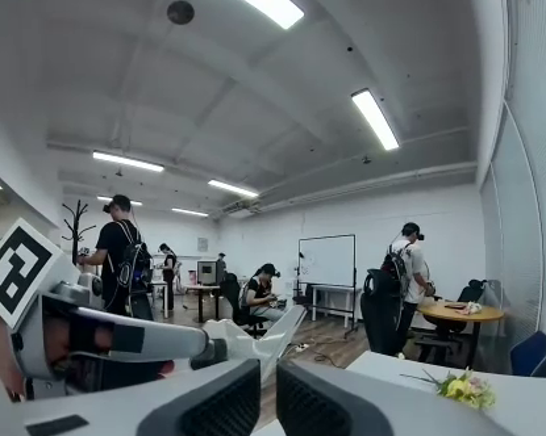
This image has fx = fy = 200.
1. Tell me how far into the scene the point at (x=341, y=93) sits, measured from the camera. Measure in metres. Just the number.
3.11
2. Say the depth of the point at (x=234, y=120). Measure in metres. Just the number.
3.78
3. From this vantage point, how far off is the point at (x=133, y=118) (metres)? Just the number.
3.31
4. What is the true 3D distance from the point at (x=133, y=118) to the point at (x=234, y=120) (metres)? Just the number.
1.96
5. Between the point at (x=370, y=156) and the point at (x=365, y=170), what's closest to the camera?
point at (x=370, y=156)
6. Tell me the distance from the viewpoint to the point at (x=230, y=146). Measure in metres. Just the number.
4.52
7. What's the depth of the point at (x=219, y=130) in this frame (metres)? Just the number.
4.00
